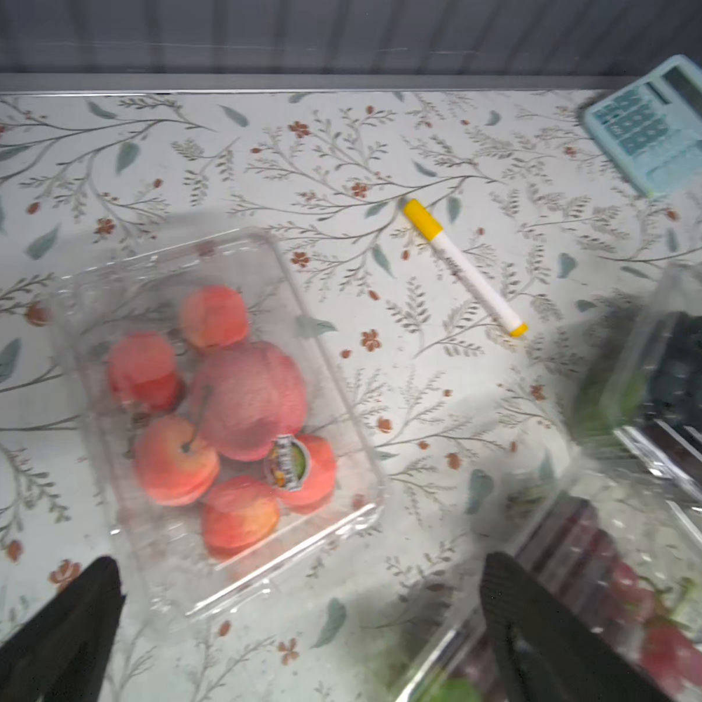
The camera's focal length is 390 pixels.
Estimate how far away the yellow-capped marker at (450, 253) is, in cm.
31.2
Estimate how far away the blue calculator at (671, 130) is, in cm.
41.8
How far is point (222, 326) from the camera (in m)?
0.23
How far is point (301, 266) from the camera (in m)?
0.31
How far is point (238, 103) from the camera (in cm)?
34.9
